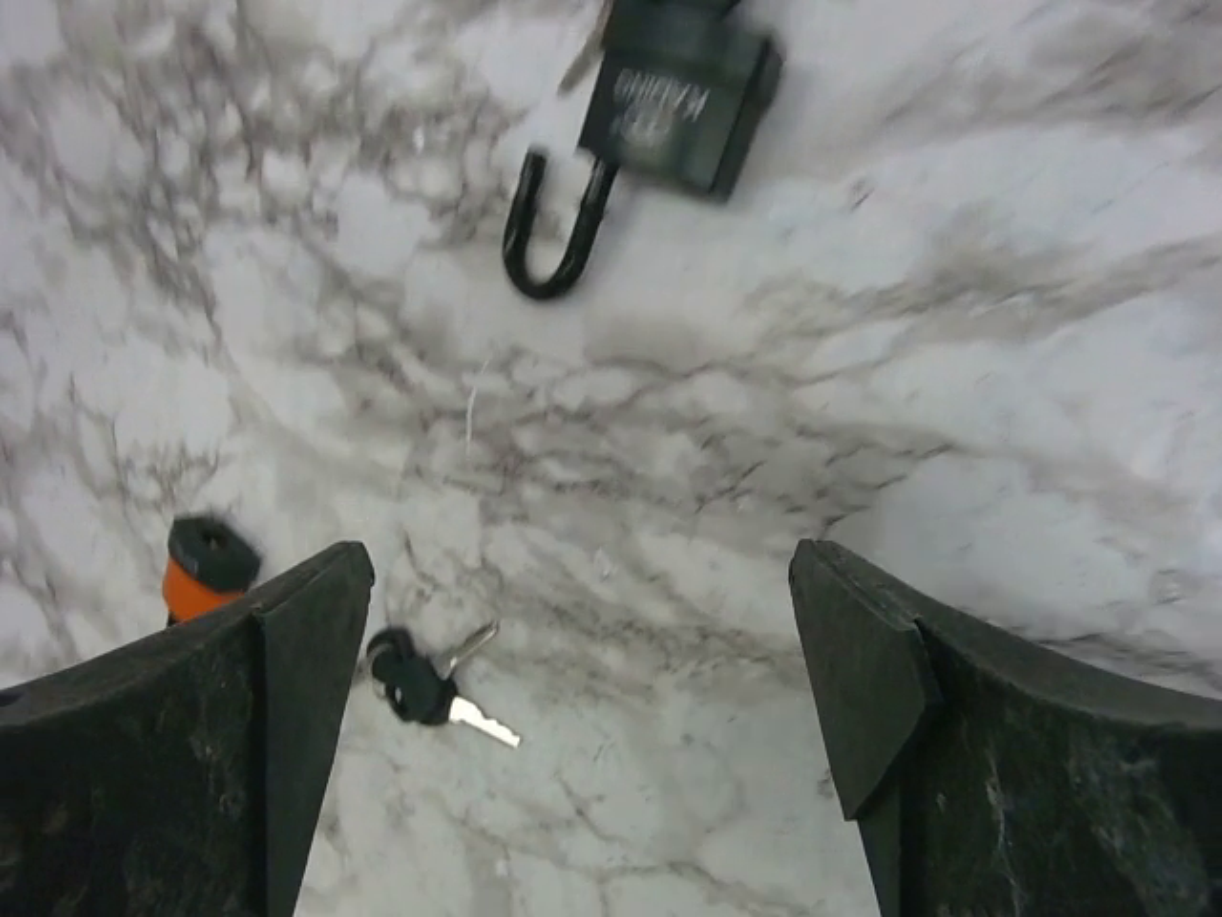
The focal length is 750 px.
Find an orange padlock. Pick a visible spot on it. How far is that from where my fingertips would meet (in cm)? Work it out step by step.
Where the fingertips would meet: at (580, 554), depth ≈ 14.9 cm
Orange padlock: at (214, 564), depth ≈ 33.1 cm
Forward = object depth - fingertip depth = 33.1 - 14.9 = 18.2 cm
Right of the fingertips ≈ -17.0 cm
Down from the fingertips ≈ 2.7 cm
Straight-line distance = √(forward² + right² + down²) = √(18.2² + (-17.0)² + 2.7²) = 25.1 cm
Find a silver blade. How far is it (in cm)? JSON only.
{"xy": [464, 711], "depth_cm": 28.8}
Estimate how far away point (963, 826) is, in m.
0.079
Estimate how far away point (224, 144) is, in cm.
37.2
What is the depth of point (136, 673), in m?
0.082
